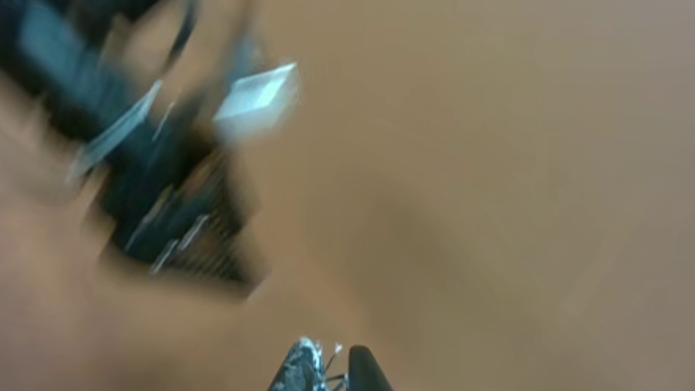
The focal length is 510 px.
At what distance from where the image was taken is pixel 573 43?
18.93 inches

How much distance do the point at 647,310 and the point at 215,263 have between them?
0.419m

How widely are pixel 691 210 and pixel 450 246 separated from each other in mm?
285

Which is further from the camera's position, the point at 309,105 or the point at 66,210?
the point at 66,210

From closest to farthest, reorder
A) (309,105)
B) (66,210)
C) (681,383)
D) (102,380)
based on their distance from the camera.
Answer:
(681,383) < (102,380) < (309,105) < (66,210)

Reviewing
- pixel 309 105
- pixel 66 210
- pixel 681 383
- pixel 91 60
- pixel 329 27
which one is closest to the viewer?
pixel 91 60

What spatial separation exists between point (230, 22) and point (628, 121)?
720 millimetres

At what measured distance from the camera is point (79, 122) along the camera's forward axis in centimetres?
27.6

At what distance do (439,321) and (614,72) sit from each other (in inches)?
15.80

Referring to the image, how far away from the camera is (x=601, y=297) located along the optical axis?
1.713 feet

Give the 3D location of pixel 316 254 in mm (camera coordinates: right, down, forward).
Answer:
(-54, 104, 912)

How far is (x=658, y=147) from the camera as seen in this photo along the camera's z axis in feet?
1.466

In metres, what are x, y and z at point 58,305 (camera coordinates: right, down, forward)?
(-0.420, 0.160, 0.734)

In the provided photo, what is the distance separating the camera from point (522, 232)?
1.893 ft

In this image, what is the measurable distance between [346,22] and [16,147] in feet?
1.938

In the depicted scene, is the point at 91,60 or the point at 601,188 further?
the point at 601,188

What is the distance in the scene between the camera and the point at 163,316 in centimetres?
75.6

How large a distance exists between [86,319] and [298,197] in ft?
1.264

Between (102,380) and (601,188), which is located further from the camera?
(102,380)

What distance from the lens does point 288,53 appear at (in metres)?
0.840

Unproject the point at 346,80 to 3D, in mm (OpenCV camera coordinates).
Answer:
(-1, -170, 744)

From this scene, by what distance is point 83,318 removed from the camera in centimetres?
72.6

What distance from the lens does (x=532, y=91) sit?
0.526 m
